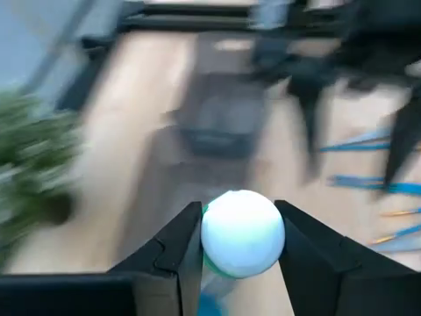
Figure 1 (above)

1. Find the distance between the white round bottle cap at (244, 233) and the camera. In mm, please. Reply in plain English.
About 87mm.
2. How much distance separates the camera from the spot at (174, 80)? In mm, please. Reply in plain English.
Its depth is about 532mm.
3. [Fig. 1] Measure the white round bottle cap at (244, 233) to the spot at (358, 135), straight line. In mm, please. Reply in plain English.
Best guess: 415mm.
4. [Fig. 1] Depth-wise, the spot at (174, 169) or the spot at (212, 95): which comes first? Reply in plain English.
That would be the spot at (174, 169).
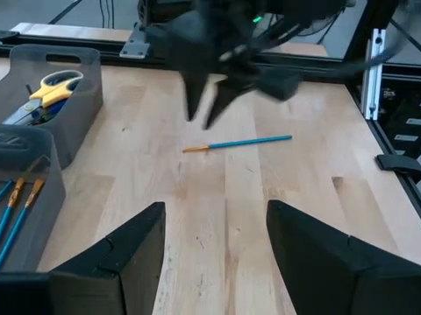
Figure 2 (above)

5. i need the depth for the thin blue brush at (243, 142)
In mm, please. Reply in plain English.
Close to 416mm.
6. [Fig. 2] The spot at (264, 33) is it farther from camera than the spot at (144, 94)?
no
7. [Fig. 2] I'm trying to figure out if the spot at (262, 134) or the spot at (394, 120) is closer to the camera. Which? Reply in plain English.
It looks like the spot at (262, 134) is nearer.
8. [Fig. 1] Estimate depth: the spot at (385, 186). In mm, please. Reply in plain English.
About 199mm from the camera.
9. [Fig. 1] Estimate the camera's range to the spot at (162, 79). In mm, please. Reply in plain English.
Close to 536mm.
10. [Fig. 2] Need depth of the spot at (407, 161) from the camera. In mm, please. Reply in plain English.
Close to 412mm.
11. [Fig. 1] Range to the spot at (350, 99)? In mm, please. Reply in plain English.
470mm.
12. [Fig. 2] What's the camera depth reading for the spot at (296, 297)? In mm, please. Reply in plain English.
It's roughly 85mm from the lens.
